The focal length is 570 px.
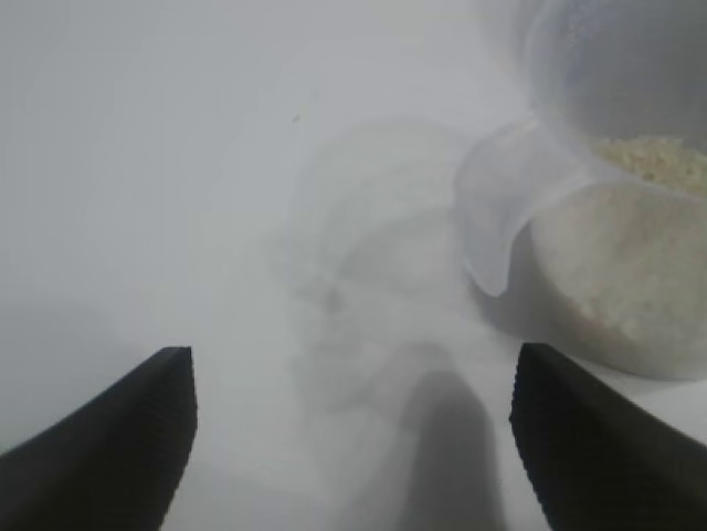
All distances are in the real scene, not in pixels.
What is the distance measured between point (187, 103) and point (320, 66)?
0.060 metres

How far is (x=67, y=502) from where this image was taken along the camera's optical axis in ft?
0.237

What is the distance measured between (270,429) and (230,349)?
0.028m

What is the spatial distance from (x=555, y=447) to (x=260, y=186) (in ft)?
0.460

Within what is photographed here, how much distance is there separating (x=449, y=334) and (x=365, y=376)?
0.026m

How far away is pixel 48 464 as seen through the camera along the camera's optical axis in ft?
0.252

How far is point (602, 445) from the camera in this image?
0.085 metres

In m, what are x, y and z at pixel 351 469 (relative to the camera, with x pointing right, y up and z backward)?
(-0.002, -0.053, -0.139)

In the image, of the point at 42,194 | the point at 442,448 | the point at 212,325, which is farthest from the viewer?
the point at 42,194

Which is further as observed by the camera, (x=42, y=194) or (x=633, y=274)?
(x=42, y=194)

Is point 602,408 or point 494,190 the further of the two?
point 494,190

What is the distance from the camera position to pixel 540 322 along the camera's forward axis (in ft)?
0.507

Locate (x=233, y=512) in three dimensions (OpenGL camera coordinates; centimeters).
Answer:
(-3.0, -6.2, -13.7)

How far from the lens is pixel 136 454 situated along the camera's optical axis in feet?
0.309

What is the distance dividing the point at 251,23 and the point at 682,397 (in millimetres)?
240

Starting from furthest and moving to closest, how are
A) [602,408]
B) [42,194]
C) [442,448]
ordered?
[42,194], [442,448], [602,408]

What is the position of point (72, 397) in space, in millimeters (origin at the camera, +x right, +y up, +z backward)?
(-82, -42, -164)

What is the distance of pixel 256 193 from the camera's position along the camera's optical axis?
0.206 m

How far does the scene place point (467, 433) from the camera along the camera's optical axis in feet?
0.458

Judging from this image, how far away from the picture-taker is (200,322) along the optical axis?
17.2 centimetres

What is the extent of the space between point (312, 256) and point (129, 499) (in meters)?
0.101

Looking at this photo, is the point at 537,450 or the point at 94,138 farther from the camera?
the point at 94,138

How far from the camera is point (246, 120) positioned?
0.234m
